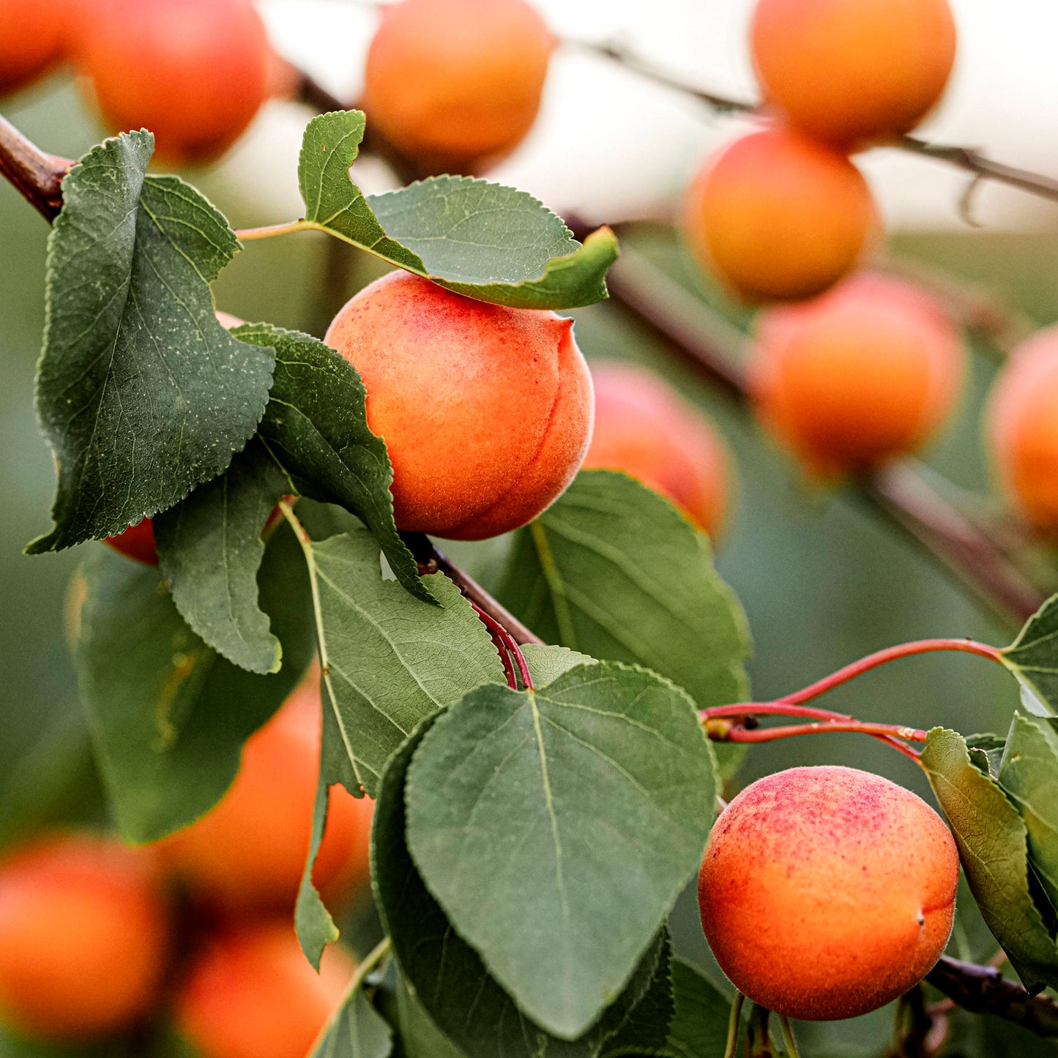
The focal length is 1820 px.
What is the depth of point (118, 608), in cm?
42.8
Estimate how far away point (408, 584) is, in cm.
32.0
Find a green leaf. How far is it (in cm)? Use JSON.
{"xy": [139, 348], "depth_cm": 30.9}
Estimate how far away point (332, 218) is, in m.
0.32
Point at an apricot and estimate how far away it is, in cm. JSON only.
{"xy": [468, 404], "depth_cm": 31.4}
